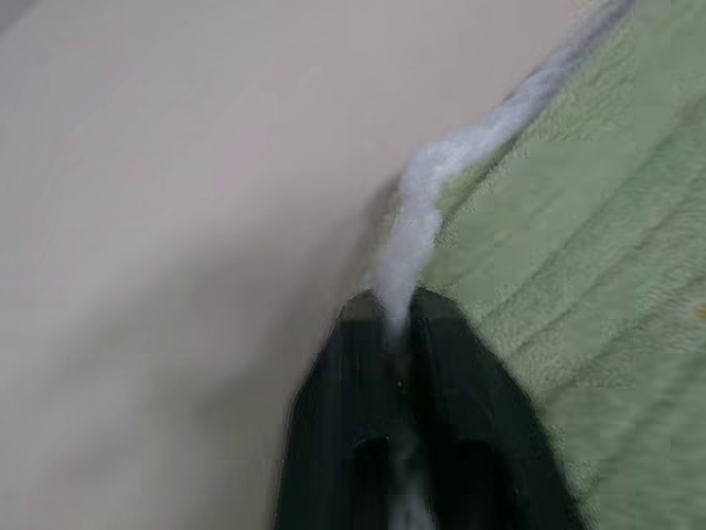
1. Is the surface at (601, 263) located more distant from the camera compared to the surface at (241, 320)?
No
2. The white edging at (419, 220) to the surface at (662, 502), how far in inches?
2.6 in
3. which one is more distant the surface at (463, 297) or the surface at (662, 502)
The surface at (463, 297)
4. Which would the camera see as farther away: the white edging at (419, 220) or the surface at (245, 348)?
The surface at (245, 348)
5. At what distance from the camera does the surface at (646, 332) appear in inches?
3.3 in
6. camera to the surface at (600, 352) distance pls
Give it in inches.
3.3 in
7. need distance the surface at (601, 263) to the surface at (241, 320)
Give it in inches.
3.6 in
